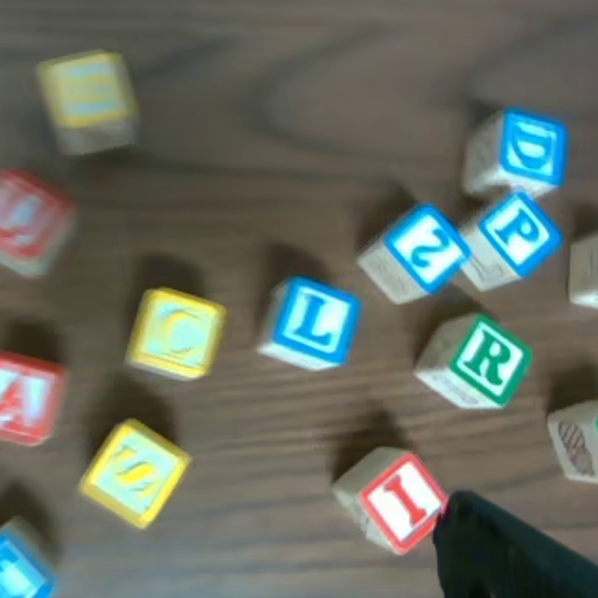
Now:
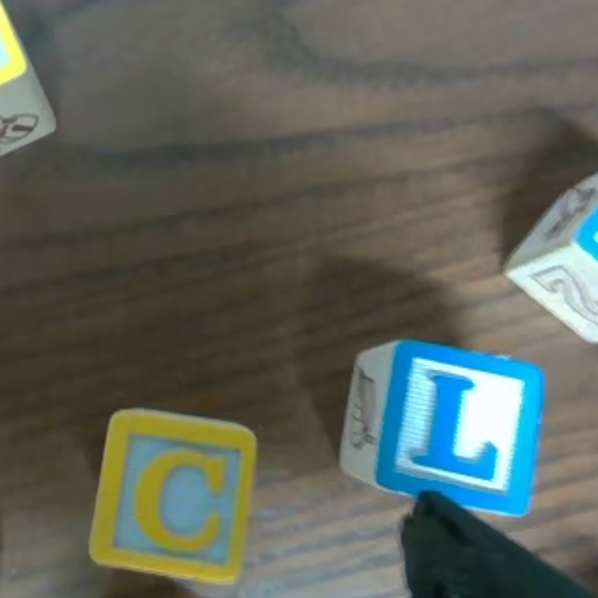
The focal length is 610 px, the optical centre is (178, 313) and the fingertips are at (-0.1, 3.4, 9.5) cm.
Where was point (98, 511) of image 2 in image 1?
[137, 334]
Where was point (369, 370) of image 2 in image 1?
[276, 295]
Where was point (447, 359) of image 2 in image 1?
[315, 288]
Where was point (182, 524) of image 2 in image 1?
[178, 346]
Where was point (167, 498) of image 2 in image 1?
[173, 333]
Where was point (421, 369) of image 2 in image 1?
[302, 293]
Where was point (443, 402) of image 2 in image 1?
[310, 310]
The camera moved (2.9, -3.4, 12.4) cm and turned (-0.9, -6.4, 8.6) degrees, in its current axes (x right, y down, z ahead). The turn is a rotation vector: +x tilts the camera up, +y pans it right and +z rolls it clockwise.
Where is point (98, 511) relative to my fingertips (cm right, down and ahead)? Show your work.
Same point in image 1: (137, 334)
Lens distortion: small
With the camera's turn undone = (137, 334) rotated by (0.9, 6.4, -8.6) degrees = (208, 325)
Parallax in y = 325 - 511 = -186 px
Pixels from centre = 325 - 313 = 12 px
Depth = (focal length · move down - pixels from centre · move ahead) / parallax = (610 · (-3.4) - 12 · 12.4) / (-186) = (-2074 - 148.8) / (-186) = -2222.8 / (-186) = 12.0 cm
Right of the camera = (x - centre x) · depth / focal length = (98 - 178) · 12.0 / 610 = -1.6 cm
Down from the camera = (y - centre y) · depth / focal length = (511 - 313) · 12.0 / 610 = 3.9 cm
Offset = (right, down, depth) - fingertips = (-1.6, 3.9, 12.0) - (-0.1, 3.4, 9.5) = (-1.5, 0.5, 2.5) cm
Would closing now pinch that exact spot? no
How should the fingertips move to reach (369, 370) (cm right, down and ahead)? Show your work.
Same point in image 1: (276, 295)
Lens distortion: small
With the camera's turn undone = (276, 295) rotated by (0.9, 6.4, -8.6) degrees = (343, 265)
Parallax in y = 265 - 370 = -105 px
Pixels from centre = 265 - 313 = -48 px
Depth = (focal length · move down - pixels from centre · move ahead) / parallax = (610 · (-3.4) - (-48) · 12.4) / (-105) = (-2074 - (-595.2)) / (-105) = -1478.8 / (-105) = 14.1 cm
Right of the camera = (x - centre x) · depth / focal length = (369 - 178) · 14.1 / 610 = 4.4 cm
Down from the camera = (y - centre y) · depth / focal length = (370 - 313) · 14.1 / 610 = 1.3 cm
Offset = (right, down, depth) - fingertips = (4.4, 1.3, 14.1) - (-0.1, 3.4, 9.5) = (4.5, -2.1, 4.6) cm
Would closing now pinch that exact spot? no
